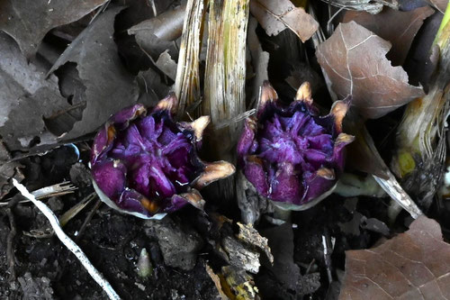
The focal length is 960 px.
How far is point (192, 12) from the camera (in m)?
0.199
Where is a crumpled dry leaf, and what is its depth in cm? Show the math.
Pixel: (99, 74)
Opposite edges: (99, 15), (99, 125)
Size in pixels = 125 − 15 = 110 px
Real size ≈ 2.4 cm
Depth = focal length × real size / size in pixels = 960 × 2.4 / 110 = 20.9 cm
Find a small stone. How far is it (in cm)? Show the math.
Pixel: (176, 242)
Opposite edges: (153, 220), (194, 265)
Size in pixels = √((194 − 153)² + (265 − 220)²) = 61 px
Real size ≈ 1.3 cm
Depth = focal length × real size / size in pixels = 960 × 1.3 / 61 = 20.5 cm
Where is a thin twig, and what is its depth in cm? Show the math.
Pixel: (68, 241)
Opposite edges: (14, 178), (116, 298)
Size in pixels = √((116 − 14)² + (298 − 178)²) = 157 px
Real size ≈ 3.2 cm
Depth = focal length × real size / size in pixels = 960 × 3.2 / 157 = 19.6 cm
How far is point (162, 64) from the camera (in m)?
0.209
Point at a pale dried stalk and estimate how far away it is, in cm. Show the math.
Pixel: (372, 150)
Opposite edges: (309, 11), (415, 218)
Size in pixels = √((415 − 309)² + (218 − 11)²) = 233 px
Real size ≈ 5.1 cm
Depth = focal length × real size / size in pixels = 960 × 5.1 / 233 = 21.0 cm
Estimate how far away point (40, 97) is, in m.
0.205
